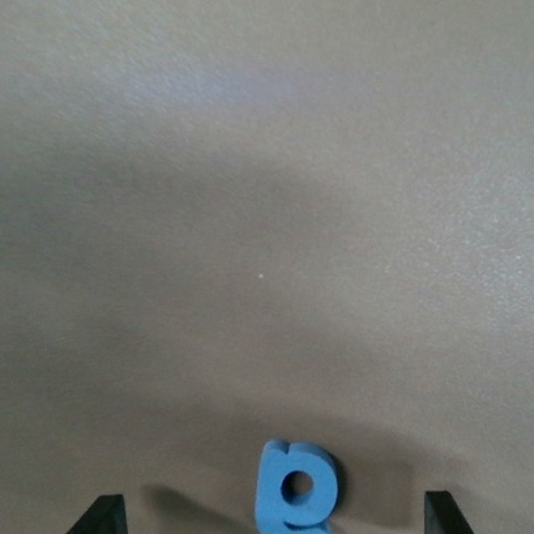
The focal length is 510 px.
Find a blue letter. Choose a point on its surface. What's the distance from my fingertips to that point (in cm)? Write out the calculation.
Where the fingertips would meet: at (276, 499), depth ≈ 16.4 cm
Blue letter: at (290, 518), depth ≈ 15.0 cm
Forward = object depth - fingertip depth = 15.0 - 16.4 = -1.4 cm
Right of the fingertips ≈ 0.5 cm
Down from the fingertips ≈ 0.1 cm
Straight-line distance = √(forward² + right² + down²) = √((-1.4)² + 0.5² + 0.1²) = 1.5 cm
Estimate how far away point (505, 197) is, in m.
0.138
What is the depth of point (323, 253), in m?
0.143
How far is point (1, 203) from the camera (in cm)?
14.5
